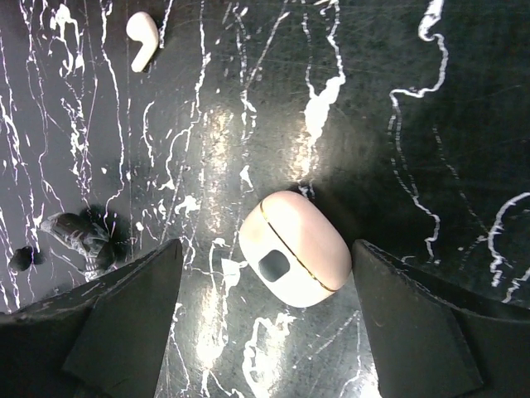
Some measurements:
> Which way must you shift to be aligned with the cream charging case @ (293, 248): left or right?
My answer: right.
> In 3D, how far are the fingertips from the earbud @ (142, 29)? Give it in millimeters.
131 millimeters from the fingertips.
